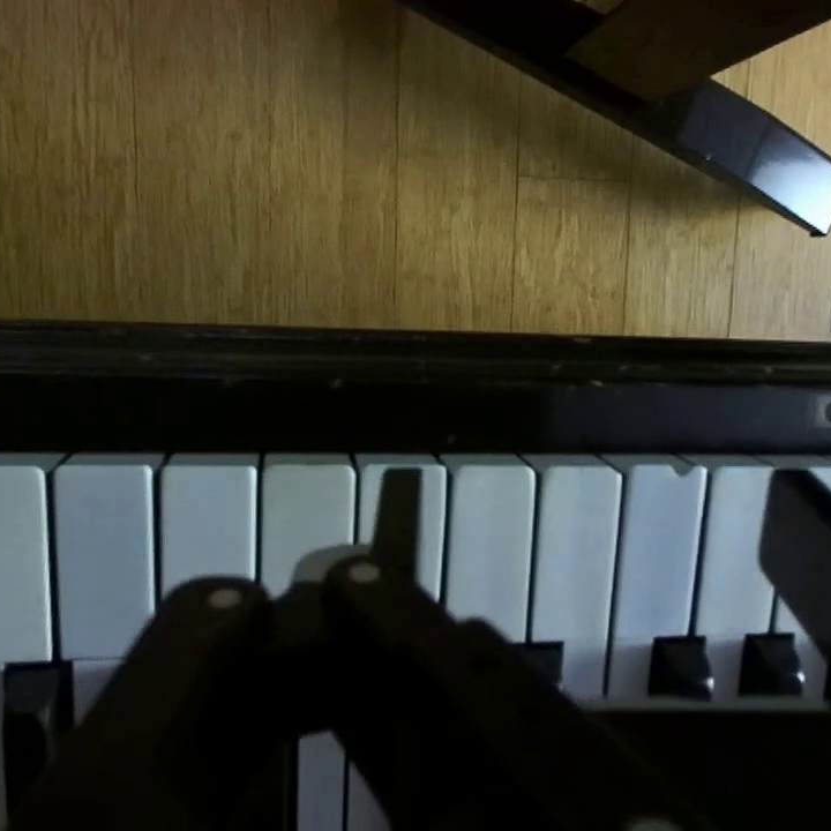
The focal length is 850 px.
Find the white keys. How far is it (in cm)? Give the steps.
Location: (574, 532)
Opposite edges: (535, 575), (613, 582)
Size in pixels = √((613 − 535)² + (582 − 575)²) = 78 px
Real size ≈ 2.1 cm
Distance = focal length × real size ÷ size in pixels = 850 × 2.1 ÷ 78 = 22.9 cm
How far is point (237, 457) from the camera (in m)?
0.209
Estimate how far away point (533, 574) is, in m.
0.219
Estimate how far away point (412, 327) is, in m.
0.951
